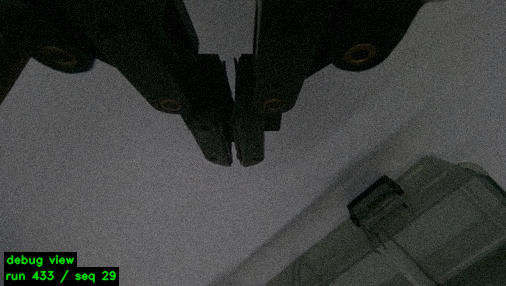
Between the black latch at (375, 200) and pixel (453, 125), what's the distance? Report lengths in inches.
2.4 inches
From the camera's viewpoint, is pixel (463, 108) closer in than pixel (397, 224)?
nope
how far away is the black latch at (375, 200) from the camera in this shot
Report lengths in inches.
4.7 inches
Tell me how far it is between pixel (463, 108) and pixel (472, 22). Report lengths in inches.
1.6 inches
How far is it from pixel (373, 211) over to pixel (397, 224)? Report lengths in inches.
0.4 inches
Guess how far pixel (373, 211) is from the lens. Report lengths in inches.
4.6 inches
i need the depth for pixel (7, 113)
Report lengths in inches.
7.1 inches
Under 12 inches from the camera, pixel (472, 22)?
yep
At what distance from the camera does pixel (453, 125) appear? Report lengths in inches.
5.2 inches
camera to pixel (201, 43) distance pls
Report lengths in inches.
5.9 inches
